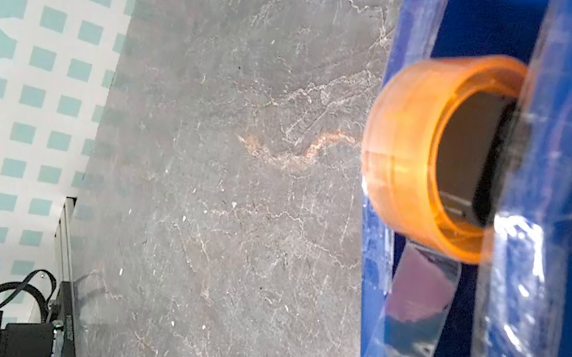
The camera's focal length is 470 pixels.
Input: camera to pixel (171,333) distance pls
A: 38 cm
B: 127 cm
C: 70 cm
Output: A
Input: camera to pixel (293,189) distance pls
A: 27 cm
B: 40 cm
C: 60 cm
Output: A
Input: camera to pixel (87,84) distance pls
A: 188 cm
B: 87 cm
C: 405 cm
D: 40 cm
Output: B
